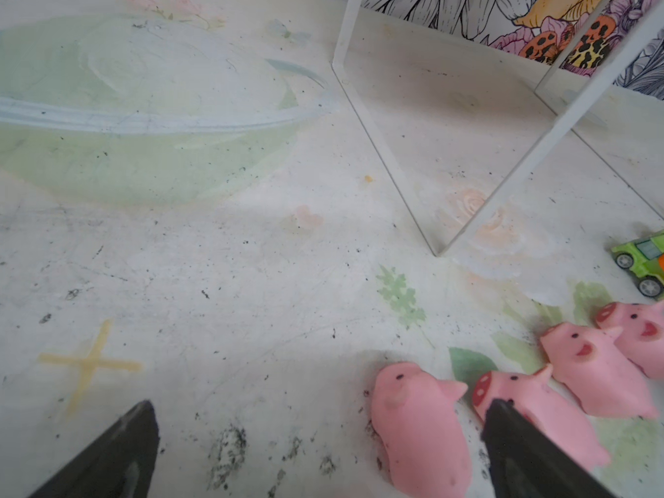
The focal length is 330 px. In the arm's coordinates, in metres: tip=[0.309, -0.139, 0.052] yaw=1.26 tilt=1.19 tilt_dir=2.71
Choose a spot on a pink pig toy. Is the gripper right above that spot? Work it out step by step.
Pink pig toy: at (414, 421)
Where the gripper would land: (290, 452)
Gap right in the picture ≈ 0.040 m
Gap up in the picture ≈ 0.007 m
Picture right, in the arm's axes = (cos(yaw), sin(yaw)) = (cos(1.26), sin(1.26)) = (0.306, 0.952)
Picture up, in the arm's axes = (-sin(yaw), cos(yaw)) = (-0.952, 0.306)
Move = gap right × picture right + gap up × picture up = 0.040 × (0.306, 0.952) + 0.007 × (-0.952, 0.306) = (0.006, 0.040) m
Goal = tip + move = (0.309, -0.139) + (0.006, 0.040) = (0.315, -0.099) m
Distance to move = √(0.006² + 0.040²) = 0.040 m
Lined up (within 0.02 m)? 0.040 ≥ 0.02, so no
